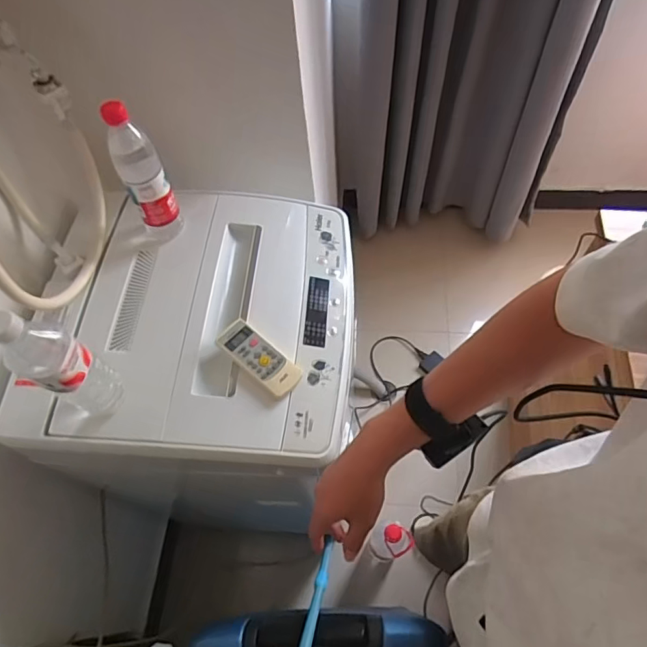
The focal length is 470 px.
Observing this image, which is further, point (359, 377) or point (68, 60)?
point (359, 377)

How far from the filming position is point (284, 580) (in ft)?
4.448

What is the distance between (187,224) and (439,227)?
141.5 centimetres

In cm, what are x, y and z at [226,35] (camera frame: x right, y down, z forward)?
(-15.5, -45.9, 77.5)

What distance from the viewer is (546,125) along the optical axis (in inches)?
64.22

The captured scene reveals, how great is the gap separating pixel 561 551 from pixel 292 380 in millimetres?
421

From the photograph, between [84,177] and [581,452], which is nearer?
[581,452]

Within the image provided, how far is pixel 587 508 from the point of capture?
0.294m

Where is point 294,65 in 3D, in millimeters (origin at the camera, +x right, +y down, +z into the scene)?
(-49, -430, 809)

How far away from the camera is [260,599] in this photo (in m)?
1.306

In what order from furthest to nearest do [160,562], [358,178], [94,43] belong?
1. [358,178]
2. [160,562]
3. [94,43]

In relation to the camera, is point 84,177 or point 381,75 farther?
point 381,75

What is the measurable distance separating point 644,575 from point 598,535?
37mm

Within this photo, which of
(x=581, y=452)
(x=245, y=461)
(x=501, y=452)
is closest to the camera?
(x=581, y=452)

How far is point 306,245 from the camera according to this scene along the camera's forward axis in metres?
0.848

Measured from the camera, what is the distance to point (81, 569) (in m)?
1.136

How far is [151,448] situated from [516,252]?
1.821 m

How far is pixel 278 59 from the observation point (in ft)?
2.627

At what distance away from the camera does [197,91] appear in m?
0.881

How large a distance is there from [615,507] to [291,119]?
844mm

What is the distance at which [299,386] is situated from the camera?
27.38 inches

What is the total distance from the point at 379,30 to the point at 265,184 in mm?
733

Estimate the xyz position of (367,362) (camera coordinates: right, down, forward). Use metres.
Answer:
(0.156, 0.139, 1.678)
